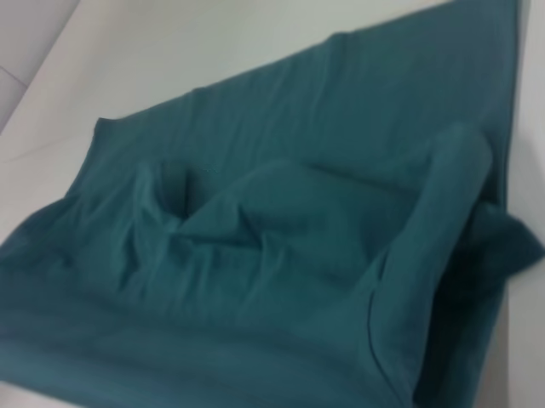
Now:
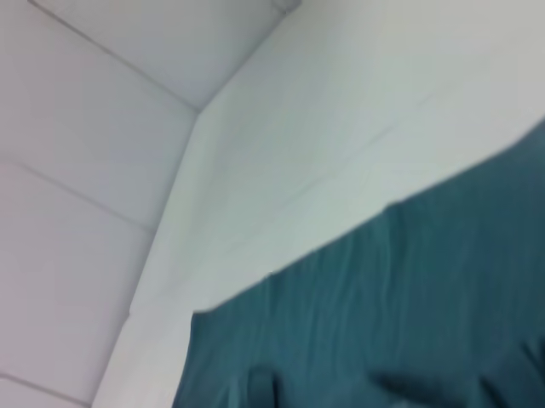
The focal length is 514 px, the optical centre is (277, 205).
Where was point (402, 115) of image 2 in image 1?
[338, 26]
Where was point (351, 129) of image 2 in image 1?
[279, 28]
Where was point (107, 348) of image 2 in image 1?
out of view
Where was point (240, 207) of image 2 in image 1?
[135, 83]
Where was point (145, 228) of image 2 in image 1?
[14, 80]
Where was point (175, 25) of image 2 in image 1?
out of view
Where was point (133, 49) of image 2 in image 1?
out of view
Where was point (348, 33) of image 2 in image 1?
out of view
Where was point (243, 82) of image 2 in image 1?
out of view
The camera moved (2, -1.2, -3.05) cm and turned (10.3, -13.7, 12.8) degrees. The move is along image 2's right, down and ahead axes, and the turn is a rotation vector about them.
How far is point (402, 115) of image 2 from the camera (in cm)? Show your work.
Match in image 1: (338, 26)
Lens distortion: small
Corrected for the turn = (338, 26) rotated by (-10.3, 13.7, -12.8) degrees = (430, 95)
Shift in x = 430 - 402 = 28 px
Pixels from centre = 430 - 277 = 153 px
Depth = (focal length * move right - pixels from centre * move ahead) / shift = (514 * 2 - 153 * (-3.05)) / 28 = (1028 - (-466.65)) / 28 = 1494.65 / 28 = 53.4 cm
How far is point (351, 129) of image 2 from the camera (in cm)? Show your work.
Match in image 1: (279, 28)
Lens distortion: small
Corrected for the turn = (279, 28) rotated by (-10.3, 13.7, -12.8) degrees = (372, 114)
Shift in x = 372 - 351 = 21 px
Pixels from centre = 372 - 277 = 95 px
Depth = (focal length * move right - pixels from centre * move ahead) / shift = (514 * 2 - 95 * (-3.05)) / 21 = (1028 - (-289.75)) / 21 = 1317.75 / 21 = 62.8 cm
